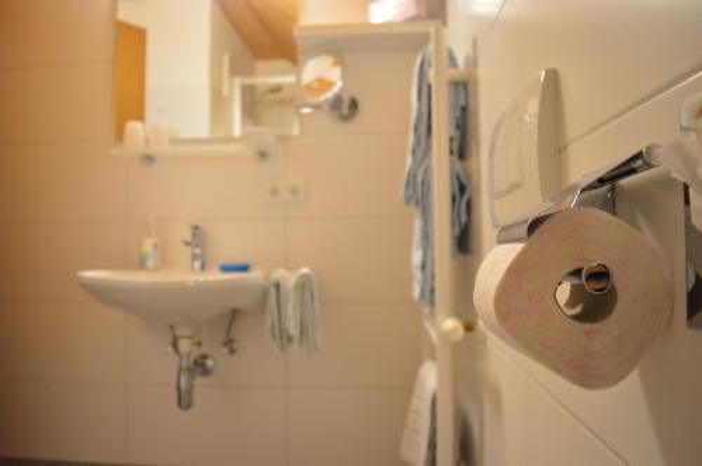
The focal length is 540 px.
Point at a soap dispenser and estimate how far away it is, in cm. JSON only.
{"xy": [150, 249], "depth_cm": 189.4}
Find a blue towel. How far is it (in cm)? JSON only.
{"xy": [423, 176], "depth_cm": 142.0}
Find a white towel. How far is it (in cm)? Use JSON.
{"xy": [305, 313], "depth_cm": 174.6}
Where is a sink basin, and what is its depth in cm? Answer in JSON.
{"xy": [176, 294], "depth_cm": 151.2}
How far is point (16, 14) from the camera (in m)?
2.082
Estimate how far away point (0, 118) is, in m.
2.072
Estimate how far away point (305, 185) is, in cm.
191.7
